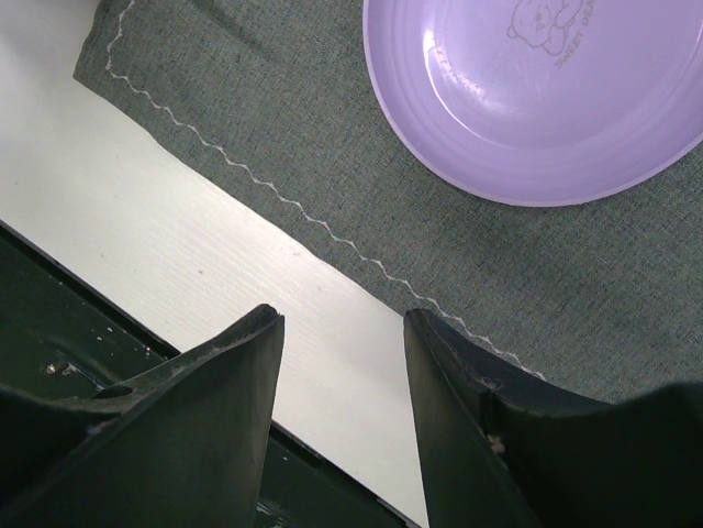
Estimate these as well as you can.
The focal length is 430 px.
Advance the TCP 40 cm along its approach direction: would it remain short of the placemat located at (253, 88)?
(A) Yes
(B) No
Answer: (B)
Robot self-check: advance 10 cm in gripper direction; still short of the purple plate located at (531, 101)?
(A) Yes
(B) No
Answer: (A)
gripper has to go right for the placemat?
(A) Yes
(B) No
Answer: (B)
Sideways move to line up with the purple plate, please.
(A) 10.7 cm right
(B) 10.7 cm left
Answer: (A)
